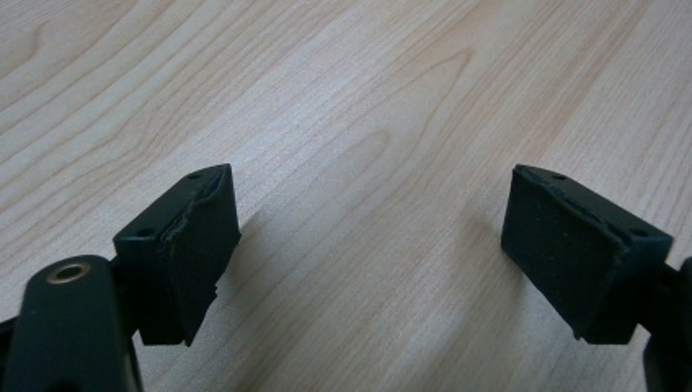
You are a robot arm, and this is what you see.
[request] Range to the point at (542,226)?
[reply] 7.9cm.
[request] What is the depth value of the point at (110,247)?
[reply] 10.1cm.
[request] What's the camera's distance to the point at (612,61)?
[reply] 13.1cm.
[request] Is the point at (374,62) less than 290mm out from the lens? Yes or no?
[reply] Yes.
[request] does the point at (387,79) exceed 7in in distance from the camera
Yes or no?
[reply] No.
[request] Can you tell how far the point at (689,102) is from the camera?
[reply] 12.3cm.
